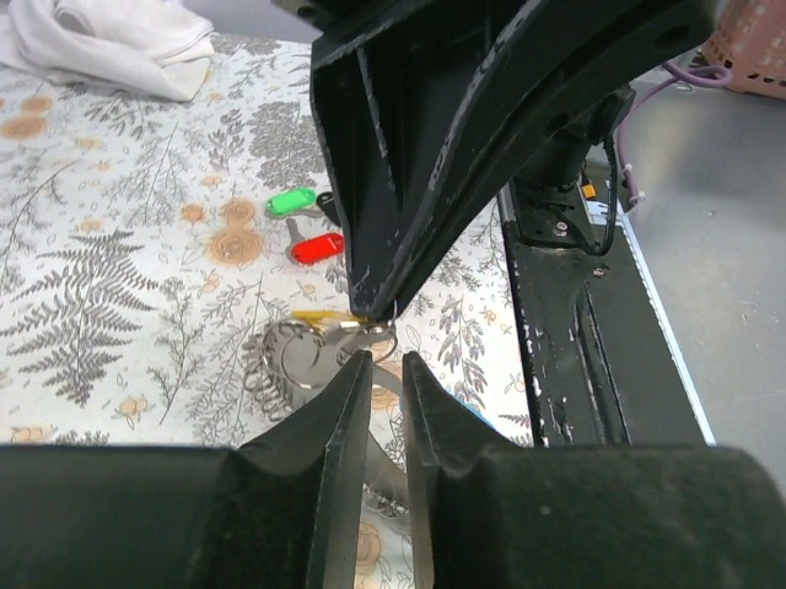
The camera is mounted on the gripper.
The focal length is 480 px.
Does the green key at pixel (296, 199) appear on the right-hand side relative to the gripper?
no
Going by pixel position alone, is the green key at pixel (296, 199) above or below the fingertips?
In the photo, the green key at pixel (296, 199) is above the fingertips.
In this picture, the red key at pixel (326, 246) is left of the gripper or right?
From what I can see, left.
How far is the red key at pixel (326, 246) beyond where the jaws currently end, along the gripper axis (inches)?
Roughly 8.3 inches.
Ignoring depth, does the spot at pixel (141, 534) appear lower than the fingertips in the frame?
Yes.
